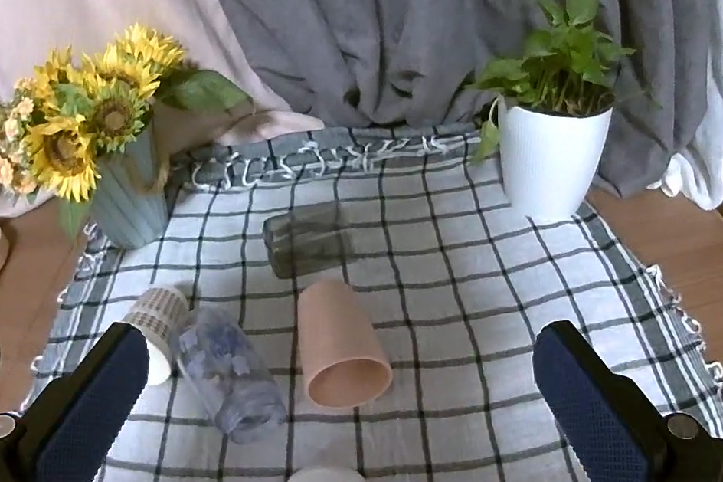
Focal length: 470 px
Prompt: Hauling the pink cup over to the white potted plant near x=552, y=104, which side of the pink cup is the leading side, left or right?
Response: Right

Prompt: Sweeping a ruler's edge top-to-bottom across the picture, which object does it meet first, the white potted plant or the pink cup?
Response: The white potted plant

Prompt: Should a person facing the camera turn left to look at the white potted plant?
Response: Yes

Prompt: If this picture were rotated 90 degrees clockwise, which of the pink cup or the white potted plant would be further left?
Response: The pink cup

